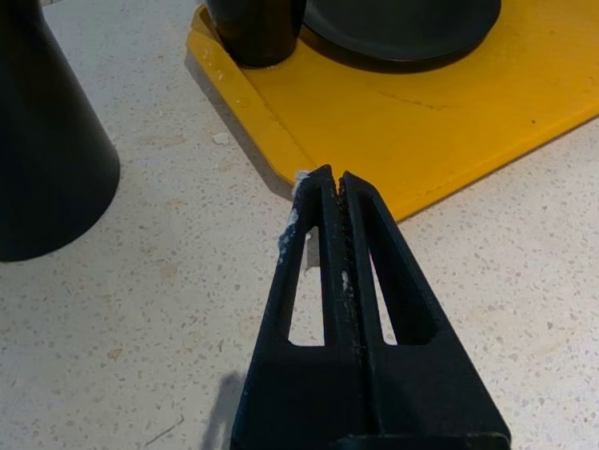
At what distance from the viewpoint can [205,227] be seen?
15.00 inches

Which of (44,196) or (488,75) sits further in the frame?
(488,75)

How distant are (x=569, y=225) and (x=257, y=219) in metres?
0.228

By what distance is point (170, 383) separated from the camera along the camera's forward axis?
320mm

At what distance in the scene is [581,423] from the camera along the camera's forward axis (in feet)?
1.008

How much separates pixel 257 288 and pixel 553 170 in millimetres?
251

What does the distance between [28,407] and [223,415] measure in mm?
119

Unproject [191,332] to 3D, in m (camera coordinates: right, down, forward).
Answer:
(-0.070, 0.070, 0.337)

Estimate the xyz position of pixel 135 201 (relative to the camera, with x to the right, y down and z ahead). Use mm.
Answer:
(-126, -18, 394)

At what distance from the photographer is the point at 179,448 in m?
0.300

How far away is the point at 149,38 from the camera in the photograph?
0.502 metres

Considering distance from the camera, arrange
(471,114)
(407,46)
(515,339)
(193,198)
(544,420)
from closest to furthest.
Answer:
(544,420) < (515,339) < (193,198) < (471,114) < (407,46)

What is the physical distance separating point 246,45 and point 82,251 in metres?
0.219

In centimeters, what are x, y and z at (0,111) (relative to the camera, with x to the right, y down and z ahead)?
(-16.7, -6.3, 28.3)

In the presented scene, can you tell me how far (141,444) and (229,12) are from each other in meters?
0.322

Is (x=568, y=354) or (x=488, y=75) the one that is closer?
(x=568, y=354)

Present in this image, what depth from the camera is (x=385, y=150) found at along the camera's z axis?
0.420 metres

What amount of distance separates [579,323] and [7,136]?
373 millimetres

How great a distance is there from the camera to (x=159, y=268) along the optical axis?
364 mm

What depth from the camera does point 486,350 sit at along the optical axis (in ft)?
1.084

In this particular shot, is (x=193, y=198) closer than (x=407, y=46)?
Yes

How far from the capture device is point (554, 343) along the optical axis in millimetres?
333

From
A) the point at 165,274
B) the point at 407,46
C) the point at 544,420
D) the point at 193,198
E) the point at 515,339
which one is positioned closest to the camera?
the point at 544,420
